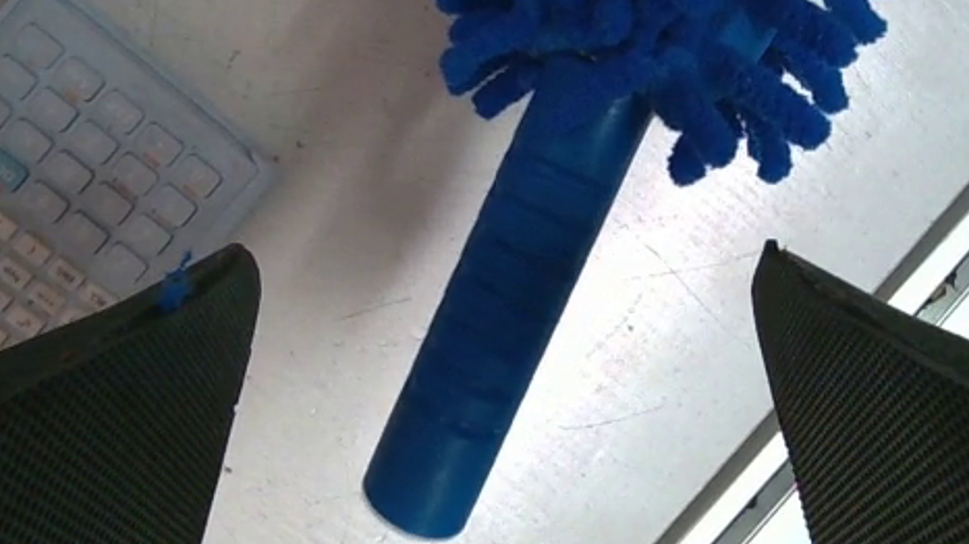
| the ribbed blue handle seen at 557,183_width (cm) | 2.2 |
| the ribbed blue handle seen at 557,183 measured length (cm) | 8.7 |
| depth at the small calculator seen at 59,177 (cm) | 21.3 |
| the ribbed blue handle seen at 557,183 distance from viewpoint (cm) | 15.3 |
